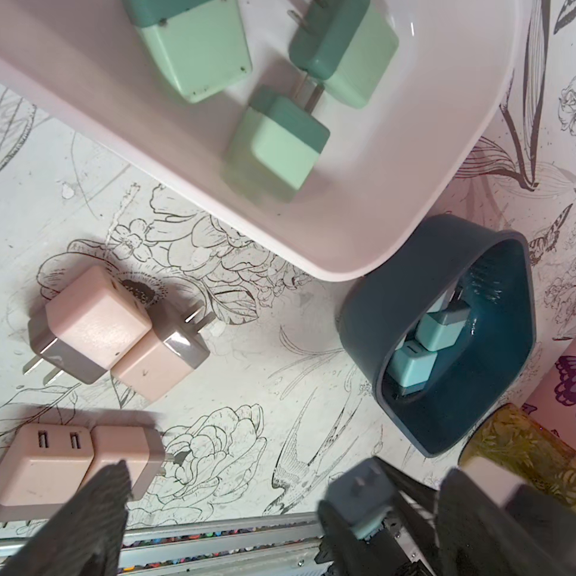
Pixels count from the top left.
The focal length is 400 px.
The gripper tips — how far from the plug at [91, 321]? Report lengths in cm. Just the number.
14.2

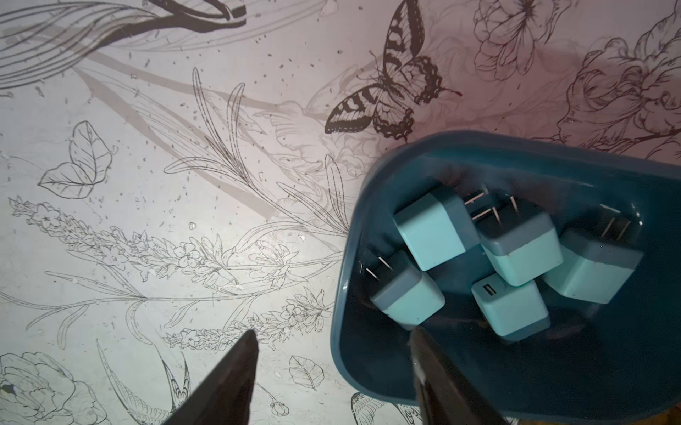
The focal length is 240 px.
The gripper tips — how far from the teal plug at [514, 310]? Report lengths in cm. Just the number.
16.9

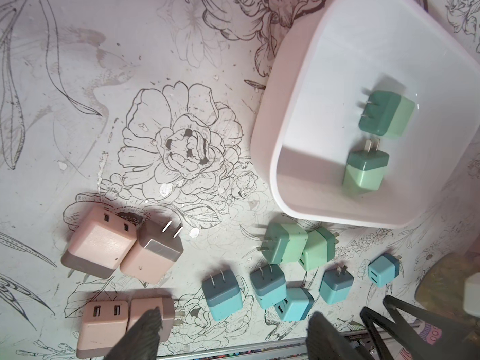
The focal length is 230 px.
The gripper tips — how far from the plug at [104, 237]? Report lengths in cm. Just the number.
13.9

